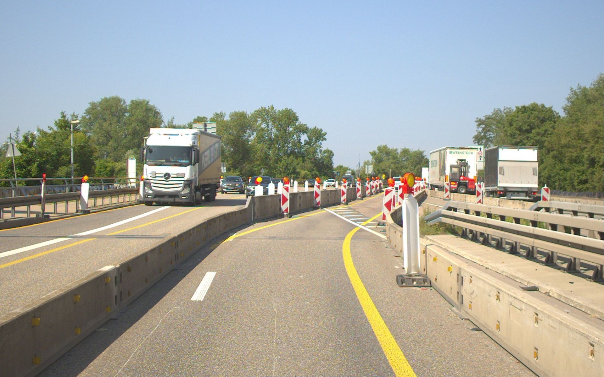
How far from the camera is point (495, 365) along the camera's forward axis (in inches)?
343

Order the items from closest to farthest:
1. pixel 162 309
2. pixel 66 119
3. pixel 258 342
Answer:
pixel 258 342 < pixel 162 309 < pixel 66 119

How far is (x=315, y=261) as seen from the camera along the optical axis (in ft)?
61.8

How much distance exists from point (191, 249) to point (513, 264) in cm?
539

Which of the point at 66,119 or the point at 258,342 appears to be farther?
the point at 66,119

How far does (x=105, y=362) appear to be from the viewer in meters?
8.60

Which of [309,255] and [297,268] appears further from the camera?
[309,255]

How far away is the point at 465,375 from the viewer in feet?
27.0

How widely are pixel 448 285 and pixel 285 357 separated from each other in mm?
5087

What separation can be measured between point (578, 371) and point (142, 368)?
130 inches

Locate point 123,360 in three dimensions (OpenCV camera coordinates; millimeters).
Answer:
(-1438, 1426, 8792)

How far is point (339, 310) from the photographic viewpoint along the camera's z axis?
12.1 meters

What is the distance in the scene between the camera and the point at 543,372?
8096mm

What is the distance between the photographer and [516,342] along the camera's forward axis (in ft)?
30.0

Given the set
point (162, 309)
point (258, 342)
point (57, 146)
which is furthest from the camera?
point (57, 146)

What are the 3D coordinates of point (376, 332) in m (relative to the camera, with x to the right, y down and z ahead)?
(0.74, 1.42, 10.41)

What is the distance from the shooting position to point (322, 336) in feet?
32.9

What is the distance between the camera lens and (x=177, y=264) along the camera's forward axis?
16.4 meters

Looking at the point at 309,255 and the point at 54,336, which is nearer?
the point at 54,336

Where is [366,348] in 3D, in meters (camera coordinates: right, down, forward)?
(0.58, 1.42, 9.43)

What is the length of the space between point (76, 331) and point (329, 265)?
9.30 meters

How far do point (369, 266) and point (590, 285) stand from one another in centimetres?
467

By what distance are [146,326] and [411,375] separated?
3.34 m
